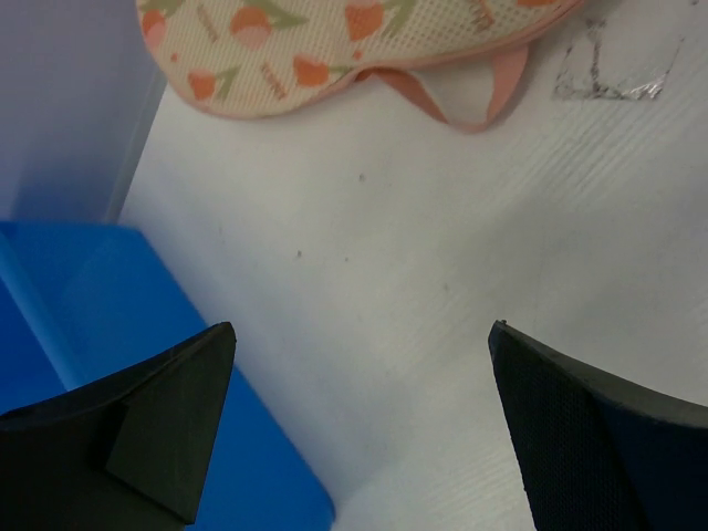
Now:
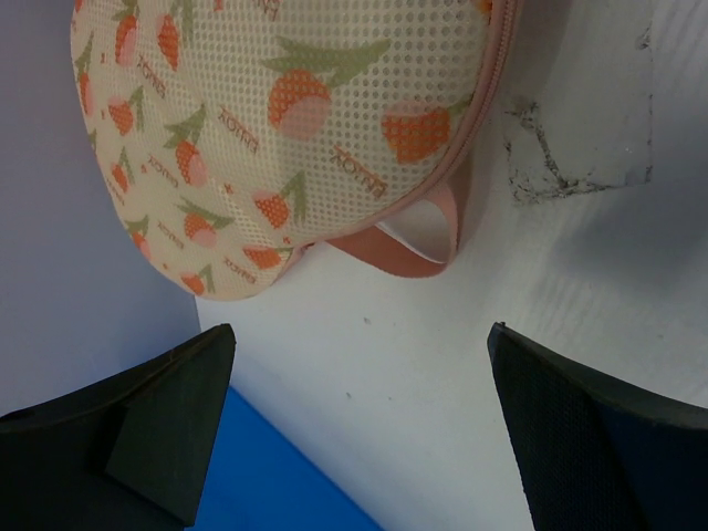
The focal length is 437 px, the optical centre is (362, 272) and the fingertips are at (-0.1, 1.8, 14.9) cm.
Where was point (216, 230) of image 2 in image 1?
[274, 30]
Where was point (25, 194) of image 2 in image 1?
out of view
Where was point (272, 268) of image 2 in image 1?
[311, 87]
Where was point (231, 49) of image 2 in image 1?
out of view
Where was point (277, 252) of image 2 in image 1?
[328, 71]
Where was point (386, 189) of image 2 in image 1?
[491, 26]
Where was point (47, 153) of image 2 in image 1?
out of view
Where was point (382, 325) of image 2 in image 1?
[377, 186]
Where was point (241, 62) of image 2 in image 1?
out of view
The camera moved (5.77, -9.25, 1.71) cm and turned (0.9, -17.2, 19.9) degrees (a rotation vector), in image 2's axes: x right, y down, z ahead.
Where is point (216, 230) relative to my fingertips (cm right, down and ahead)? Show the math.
In image 1: (274, 30)
Lens distortion: small
With the camera's turn undone = (274, 30) rotated by (-0.9, 17.2, -19.9) degrees = (332, 69)
Shift in y = 69 - 230 = -161 px
Pixels from centre = 69 - 272 = -203 px
Depth = (focal length * move down - pixels from centre * move ahead) / shift = (437 * (-9.25) - (-203) * 1.71) / (-161) = (-4042.25 - (-347.13)) / (-161) = -3695.12 / (-161) = 23.0 cm
Right of the camera = (x - centre x) * depth / focal length = (216 - 362) * 23.0 / 437 = -7.7 cm
Down from the camera = (y - centre y) * depth / focal length = (230 - 272) * 23.0 / 437 = -2.2 cm
From the fingertips = (right, down, depth) - fingertips = (-7.7, -2.2, 23.0) - (-0.1, 1.8, 14.9) = (-7.6, -4.0, 8.1) cm
Between the fingers? no
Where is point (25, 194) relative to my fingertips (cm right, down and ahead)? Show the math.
In image 1: out of view, so can't triangulate
Estimated depth ≈ 28.4 cm
Right of the camera ≈ -22.3 cm
Down from the camera ≈ -5.2 cm
From the fingertips = (right, down, depth) - fingertips = (-22.3, -5.2, 28.4) - (-0.1, 1.8, 14.9) = (-22.2, -7.0, 13.5) cm
Between the fingers? no
